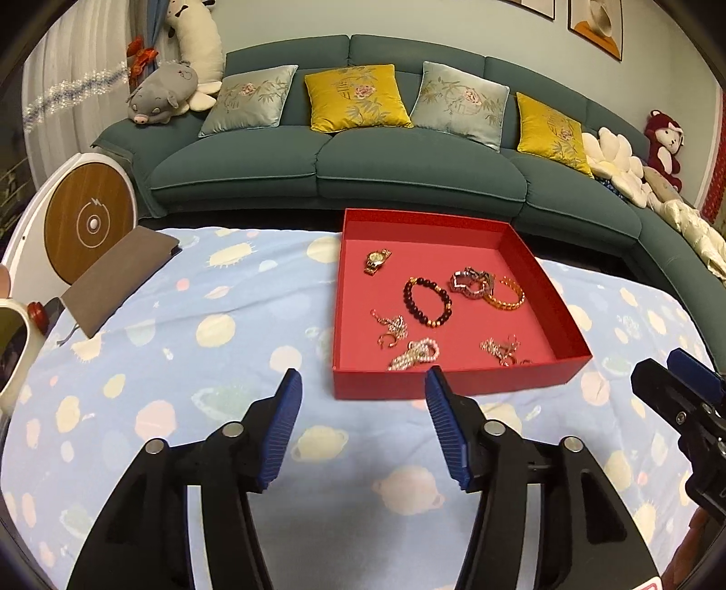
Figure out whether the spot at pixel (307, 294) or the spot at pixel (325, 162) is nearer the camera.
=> The spot at pixel (307, 294)
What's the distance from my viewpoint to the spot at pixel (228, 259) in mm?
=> Around 340 mm
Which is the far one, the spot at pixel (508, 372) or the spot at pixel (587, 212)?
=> The spot at pixel (587, 212)
